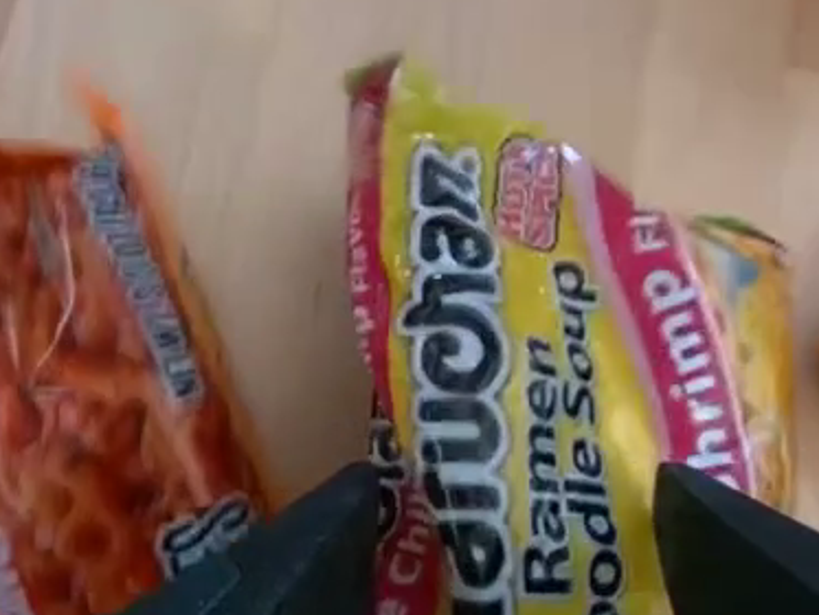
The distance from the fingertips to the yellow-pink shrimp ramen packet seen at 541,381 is 0.7 in.
